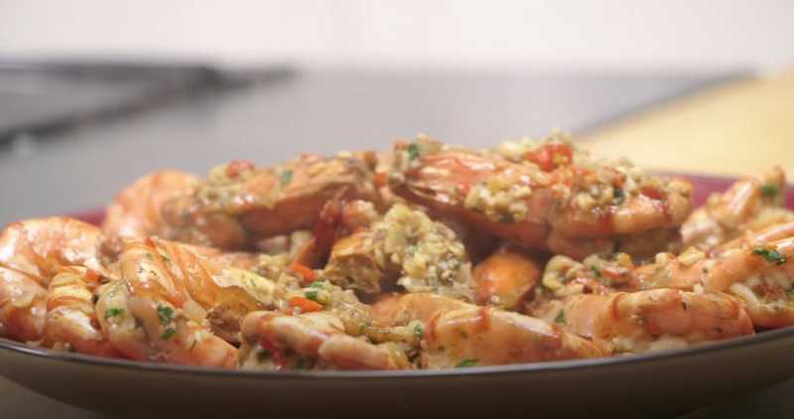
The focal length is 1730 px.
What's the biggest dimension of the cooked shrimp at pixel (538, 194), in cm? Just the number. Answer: 10.0
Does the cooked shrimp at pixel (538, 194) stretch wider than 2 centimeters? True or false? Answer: true
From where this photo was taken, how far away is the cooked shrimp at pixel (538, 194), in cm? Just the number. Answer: 58.0
